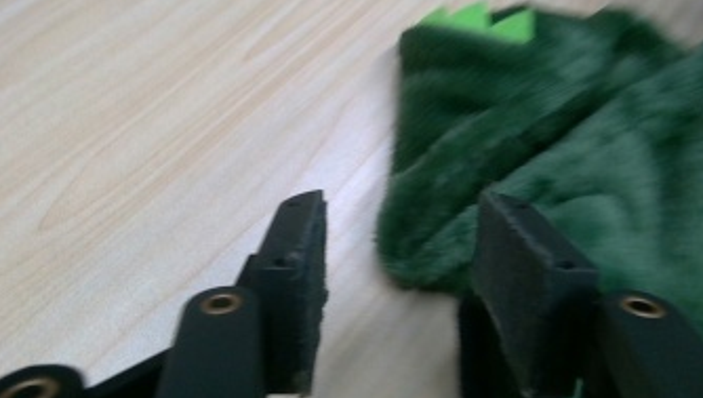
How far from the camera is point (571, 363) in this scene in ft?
0.24

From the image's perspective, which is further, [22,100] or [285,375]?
[22,100]

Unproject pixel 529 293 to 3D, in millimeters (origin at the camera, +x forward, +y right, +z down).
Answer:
(76, 30, 16)

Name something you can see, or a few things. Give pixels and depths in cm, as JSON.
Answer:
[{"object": "garment", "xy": [653, 158], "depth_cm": 14.3}]

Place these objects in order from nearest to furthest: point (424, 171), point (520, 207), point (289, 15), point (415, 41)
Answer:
1. point (520, 207)
2. point (424, 171)
3. point (415, 41)
4. point (289, 15)

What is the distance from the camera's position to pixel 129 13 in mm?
207

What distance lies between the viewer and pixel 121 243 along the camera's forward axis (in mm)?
156

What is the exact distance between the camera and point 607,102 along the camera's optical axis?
0.15 metres

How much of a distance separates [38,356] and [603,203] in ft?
0.56

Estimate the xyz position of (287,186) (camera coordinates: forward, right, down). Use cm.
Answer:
(16.8, -2.3, -0.5)

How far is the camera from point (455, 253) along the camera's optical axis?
142mm

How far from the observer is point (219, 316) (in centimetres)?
6.7

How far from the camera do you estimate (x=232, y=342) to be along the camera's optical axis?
62mm

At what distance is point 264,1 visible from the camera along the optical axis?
213 mm

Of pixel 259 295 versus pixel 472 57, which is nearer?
pixel 259 295

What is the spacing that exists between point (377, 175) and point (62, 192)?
0.372 ft

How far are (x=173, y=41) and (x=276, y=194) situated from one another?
9.0 centimetres

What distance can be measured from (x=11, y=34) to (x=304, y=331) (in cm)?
20.6
